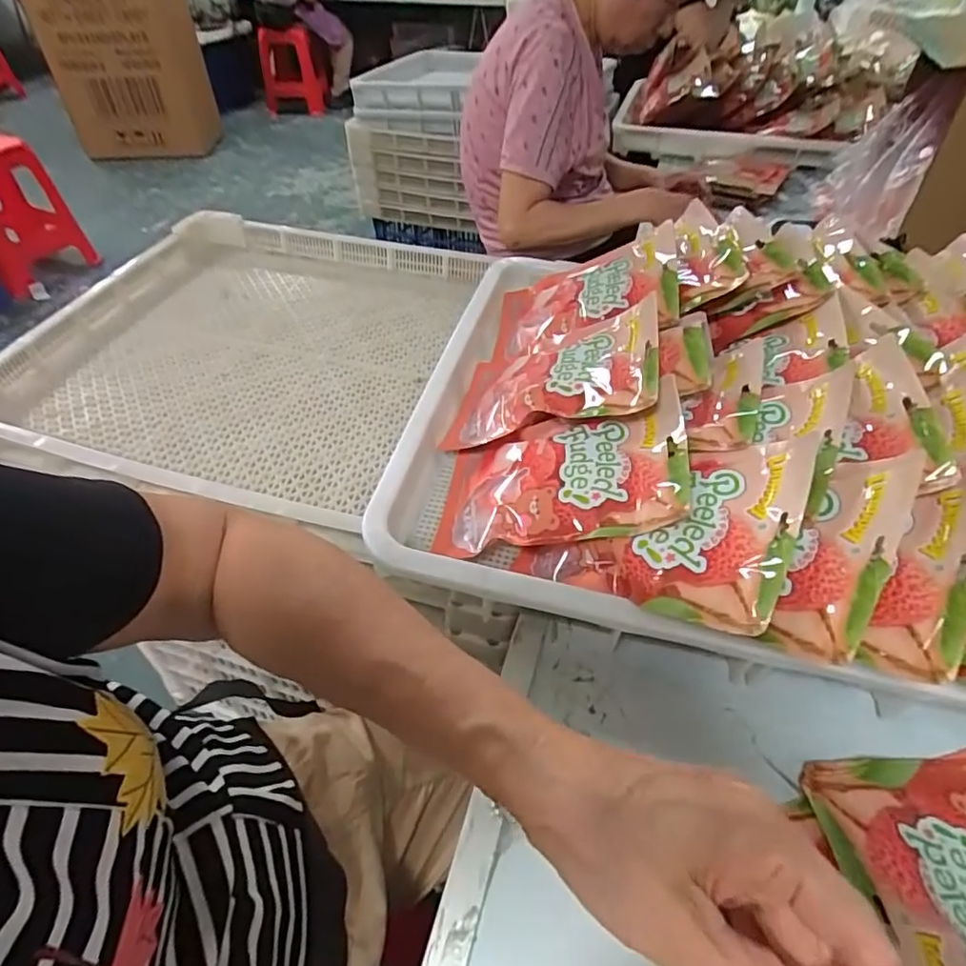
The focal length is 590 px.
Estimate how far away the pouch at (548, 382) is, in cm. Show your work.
Endpoints: (440, 447), (658, 357)
Actual size ≈ 22.6 cm
Size in the image = √((658 - 440)² + (447 - 357)²) = 236 px
Distance = focal length · actual size / size in the image = 590 · 22.6 / 236 = 56.5 cm
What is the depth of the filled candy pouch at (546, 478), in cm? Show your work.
Endpoints: (435, 535), (687, 443)
Actual size ≈ 22.6 cm
Size in the image = √((687 - 435)² + (535 - 443)²) = 268 px
Distance = focal length · actual size / size in the image = 590 · 22.6 / 268 = 49.8 cm
